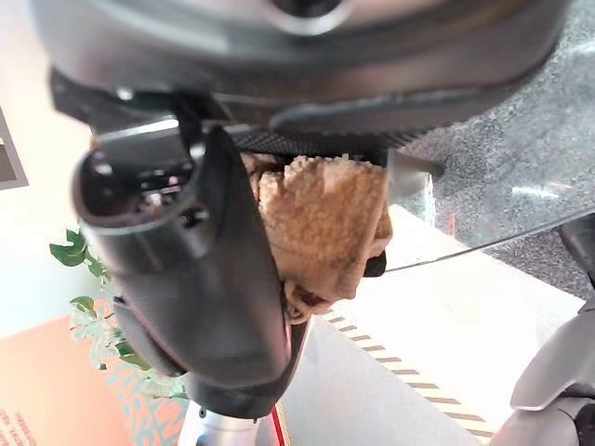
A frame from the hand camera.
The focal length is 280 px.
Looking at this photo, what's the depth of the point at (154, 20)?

about 4.0 cm

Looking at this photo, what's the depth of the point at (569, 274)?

about 47.3 cm

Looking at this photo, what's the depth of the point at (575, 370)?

about 24.5 cm

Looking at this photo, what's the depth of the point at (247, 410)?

about 17.7 cm

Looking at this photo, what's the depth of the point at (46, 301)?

about 108.8 cm

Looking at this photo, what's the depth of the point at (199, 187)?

about 5.5 cm

